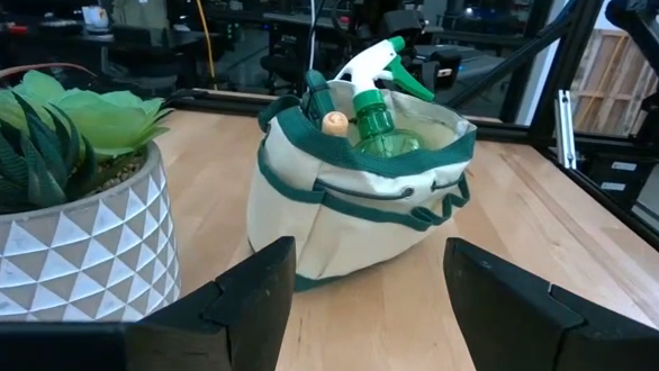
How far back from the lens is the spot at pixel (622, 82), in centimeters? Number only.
250.6
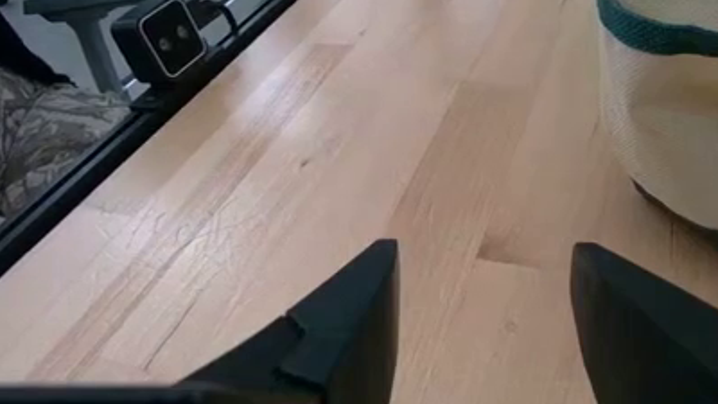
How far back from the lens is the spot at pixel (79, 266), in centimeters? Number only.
30.5
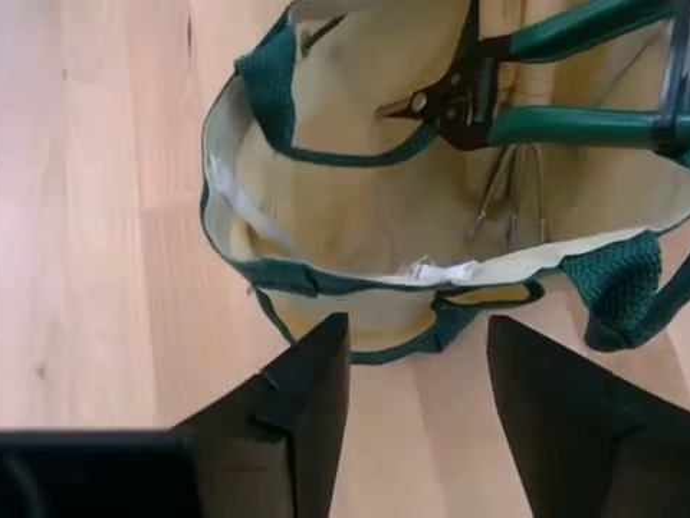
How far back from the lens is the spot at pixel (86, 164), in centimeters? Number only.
30.9
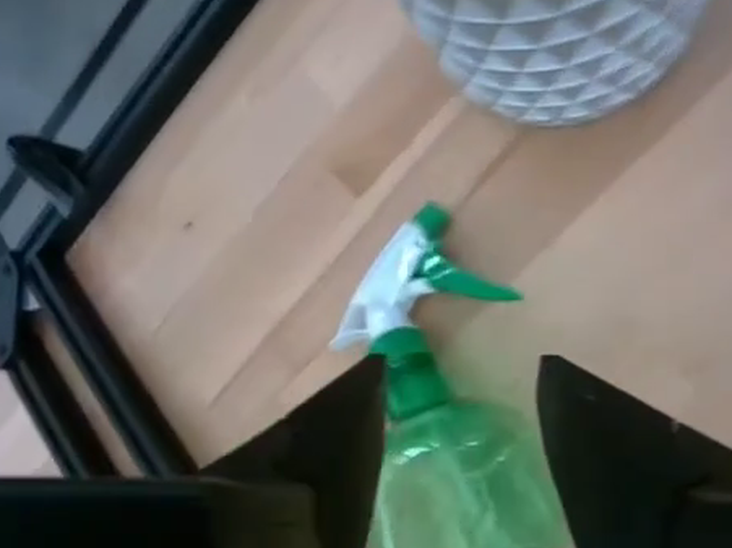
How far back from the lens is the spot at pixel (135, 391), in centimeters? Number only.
35.5
